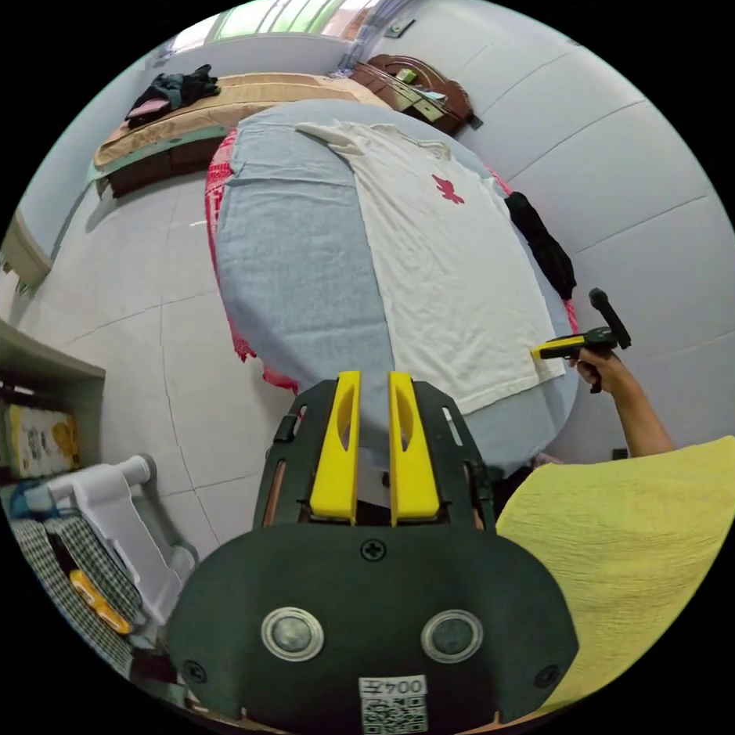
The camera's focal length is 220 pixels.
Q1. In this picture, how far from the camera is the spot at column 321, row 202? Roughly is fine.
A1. 31 cm

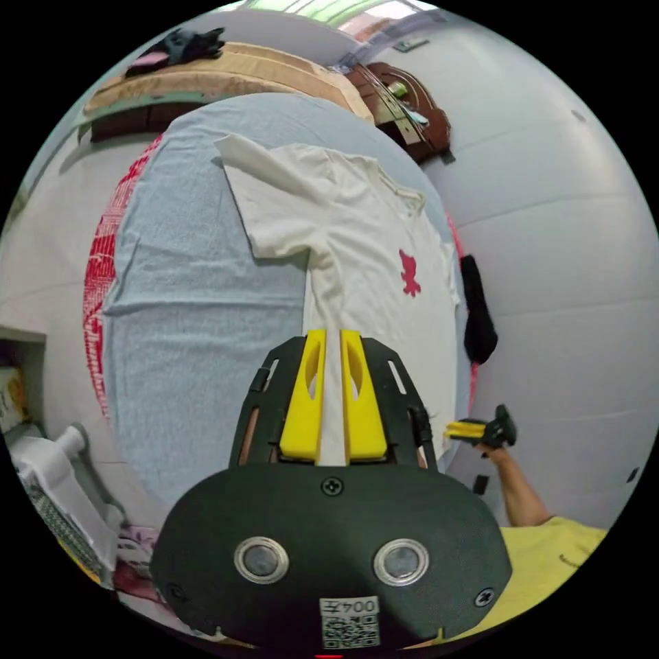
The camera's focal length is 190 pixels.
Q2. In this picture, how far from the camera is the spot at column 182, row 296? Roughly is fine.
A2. 17 cm

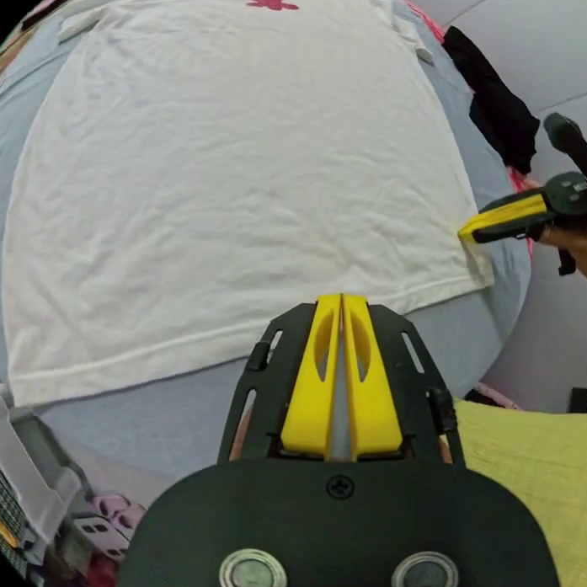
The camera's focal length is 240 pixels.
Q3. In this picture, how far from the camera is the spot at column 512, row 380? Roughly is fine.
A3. 69 cm

